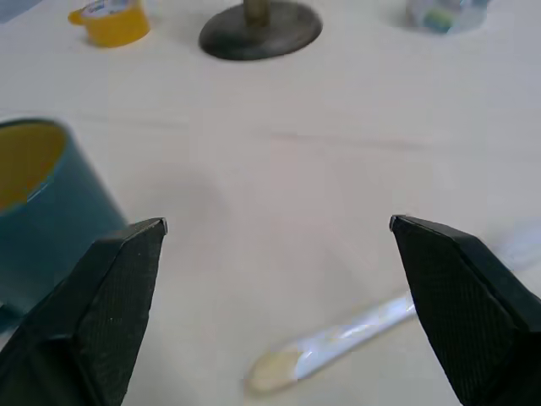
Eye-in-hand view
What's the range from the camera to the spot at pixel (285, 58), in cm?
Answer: about 36.1 centimetres
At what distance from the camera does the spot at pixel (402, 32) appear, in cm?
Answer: about 36.9 centimetres
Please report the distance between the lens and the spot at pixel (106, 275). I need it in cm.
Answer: about 6.4 centimetres
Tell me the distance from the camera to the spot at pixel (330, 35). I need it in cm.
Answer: about 38.3 centimetres
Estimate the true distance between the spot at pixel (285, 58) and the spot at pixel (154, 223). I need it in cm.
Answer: about 31.4 centimetres
